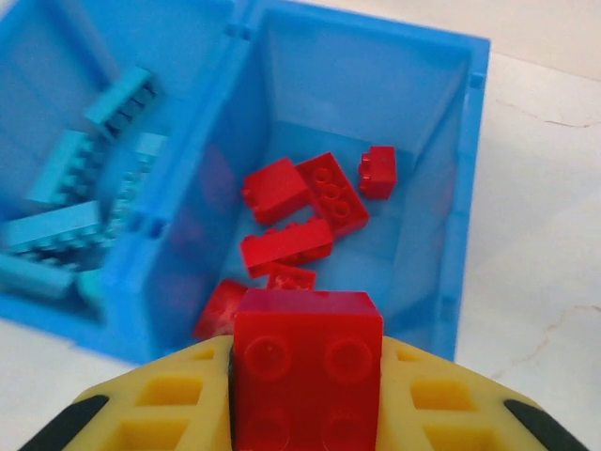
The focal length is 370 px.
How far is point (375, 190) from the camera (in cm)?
28.9
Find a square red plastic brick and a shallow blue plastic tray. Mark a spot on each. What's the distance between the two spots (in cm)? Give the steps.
Square red plastic brick: pixel (307, 347), depth ≈ 7.1 cm
Shallow blue plastic tray: pixel (268, 80), depth ≈ 27.1 cm
Offset across the image ≈ 13.3 cm
Depth offset = 27.1 − 7.1 = 20.0 cm
Straight-line distance = √(offset across the image² + depth offset²) = √(13.3² + 20.0²) = 24.0 cm
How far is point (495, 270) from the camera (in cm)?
28.6
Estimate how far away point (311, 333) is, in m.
0.071
